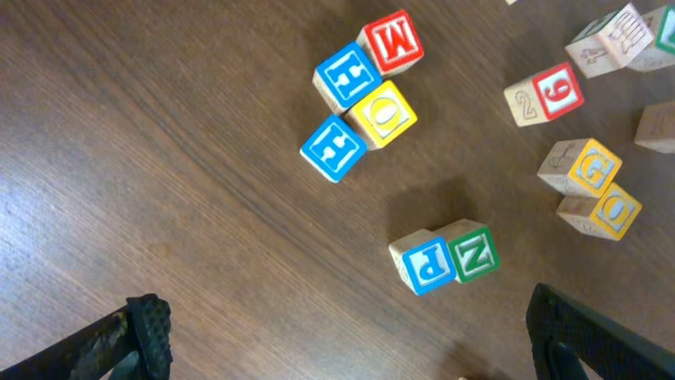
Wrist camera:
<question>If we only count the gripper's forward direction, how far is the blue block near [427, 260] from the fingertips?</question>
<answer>Roughly 4.1 inches</answer>
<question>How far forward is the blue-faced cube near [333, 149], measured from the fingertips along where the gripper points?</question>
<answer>Roughly 4.9 inches</answer>
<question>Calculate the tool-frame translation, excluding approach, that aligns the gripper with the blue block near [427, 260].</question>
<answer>Right 2.3 inches and down 2.5 inches</answer>
